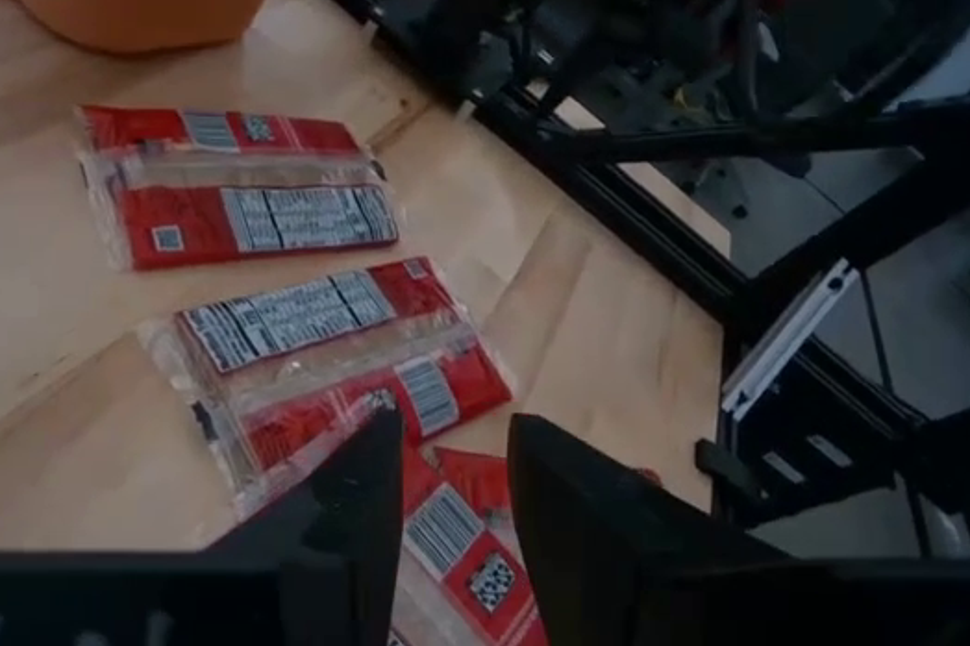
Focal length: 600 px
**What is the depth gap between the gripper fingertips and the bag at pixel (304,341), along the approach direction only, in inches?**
7.1 in

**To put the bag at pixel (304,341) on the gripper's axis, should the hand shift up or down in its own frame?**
down

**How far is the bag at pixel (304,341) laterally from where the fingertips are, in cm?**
6.1 cm left

